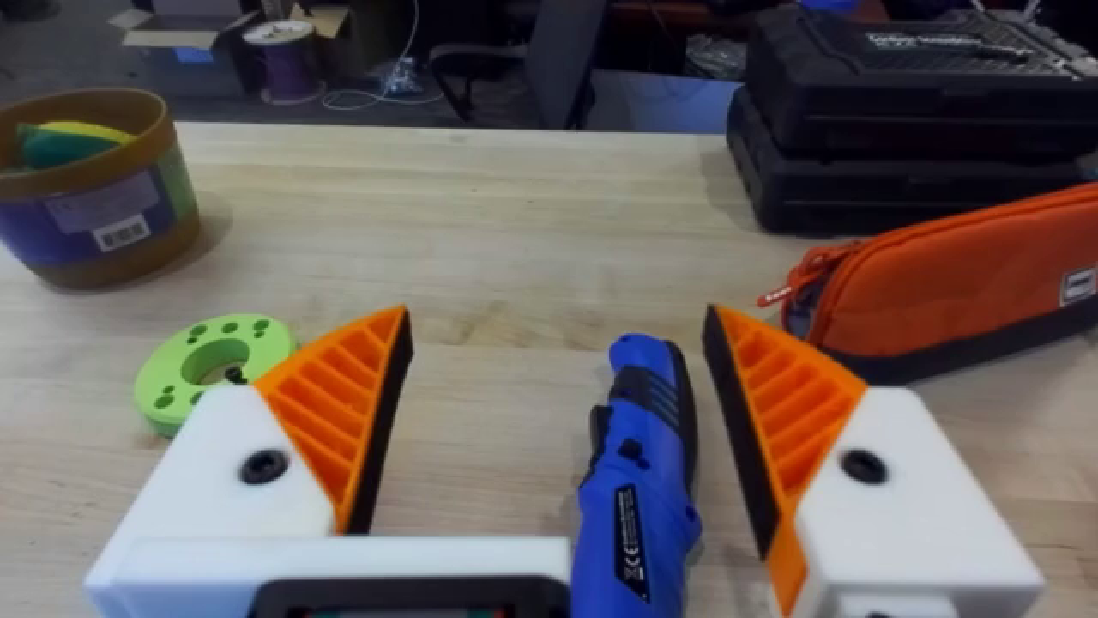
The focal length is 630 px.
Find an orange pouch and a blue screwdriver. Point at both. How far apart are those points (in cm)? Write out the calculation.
Orange pouch: pixel (961, 284), depth ≈ 34.9 cm
Blue screwdriver: pixel (632, 481), depth ≈ 28.1 cm
Offset across the image ≈ 21.1 cm
Depth offset = 34.9 − 28.1 = 6.8 cm
Distance = √(offset across the image² + depth offset²) = √(21.1² + 6.8²) = 22.2 cm
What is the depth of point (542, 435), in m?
0.35
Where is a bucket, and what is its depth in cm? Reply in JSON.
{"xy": [78, 181], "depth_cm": 39.6}
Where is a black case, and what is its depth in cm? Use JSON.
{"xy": [927, 112], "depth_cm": 43.7}
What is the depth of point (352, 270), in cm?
46.8
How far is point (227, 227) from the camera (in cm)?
51.4
